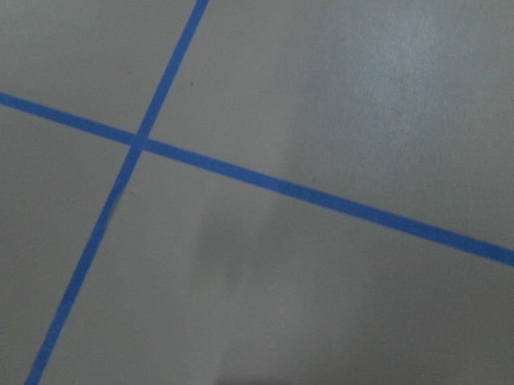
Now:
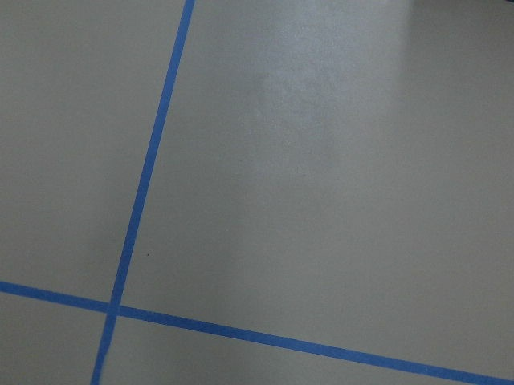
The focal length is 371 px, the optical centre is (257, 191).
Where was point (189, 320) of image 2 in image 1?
[229, 167]
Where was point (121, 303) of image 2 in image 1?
[149, 135]
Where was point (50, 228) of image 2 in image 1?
[86, 47]
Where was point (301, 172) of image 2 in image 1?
out of view
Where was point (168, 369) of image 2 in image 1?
[193, 225]
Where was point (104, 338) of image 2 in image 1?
[121, 177]
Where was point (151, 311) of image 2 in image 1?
[184, 151]
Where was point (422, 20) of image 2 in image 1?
out of view
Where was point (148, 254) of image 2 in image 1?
[191, 83]
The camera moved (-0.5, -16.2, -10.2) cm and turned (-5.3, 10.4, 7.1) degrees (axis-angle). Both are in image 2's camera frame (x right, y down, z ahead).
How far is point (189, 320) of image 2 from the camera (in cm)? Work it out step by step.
In image 1: (229, 167)
Lens distortion: small
Corrected for the turn = (229, 167) rotated by (5.3, -10.4, -7.1) degrees = (154, 139)
Disparity in y = 139 - 320 = -181 px
Pixels from centre = 139 - 191 = -52 px
Depth = (focal length * move down - pixels from centre * move ahead) / disparity = (371 * (-16.2) - (-52) * (-10.2)) / (-181) = (-6010.2 - 530.4) / (-181) = -6540.6 / (-181) = 36.1 cm
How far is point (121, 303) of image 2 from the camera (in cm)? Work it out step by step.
In image 1: (149, 135)
Lens distortion: small
Corrected for the turn = (149, 135) rotated by (5.3, -10.4, -7.1) degrees = (59, 113)
Disparity in y = 113 - 303 = -190 px
Pixels from centre = 113 - 191 = -78 px
Depth = (focal length * move down - pixels from centre * move ahead) / disparity = (371 * (-16.2) - (-78) * (-10.2)) / (-190) = (-6010.2 - 795.6) / (-190) = -6805.8 / (-190) = 35.8 cm
